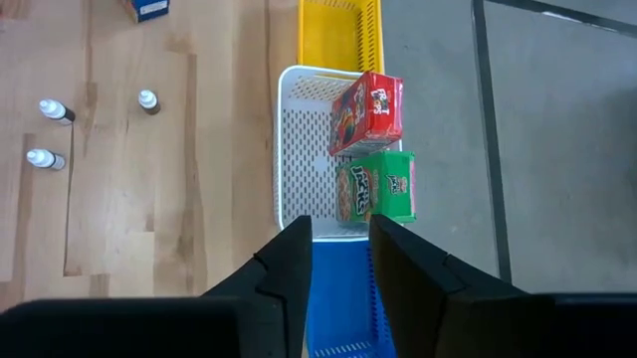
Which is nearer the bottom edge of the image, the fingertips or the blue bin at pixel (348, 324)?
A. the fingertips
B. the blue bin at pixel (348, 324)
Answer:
B
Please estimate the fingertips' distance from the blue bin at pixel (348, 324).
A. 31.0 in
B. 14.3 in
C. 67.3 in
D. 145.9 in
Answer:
B
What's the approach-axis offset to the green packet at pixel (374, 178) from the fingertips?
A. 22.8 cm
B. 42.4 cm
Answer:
A
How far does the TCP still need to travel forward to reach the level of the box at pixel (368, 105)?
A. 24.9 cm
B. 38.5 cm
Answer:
A
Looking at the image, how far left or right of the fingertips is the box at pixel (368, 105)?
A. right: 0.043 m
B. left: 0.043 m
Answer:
A
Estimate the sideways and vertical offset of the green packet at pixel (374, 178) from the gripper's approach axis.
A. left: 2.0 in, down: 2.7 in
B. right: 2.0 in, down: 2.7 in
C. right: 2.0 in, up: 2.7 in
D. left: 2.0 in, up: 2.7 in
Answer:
B
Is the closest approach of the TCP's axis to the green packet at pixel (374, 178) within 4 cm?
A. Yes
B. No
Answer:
B
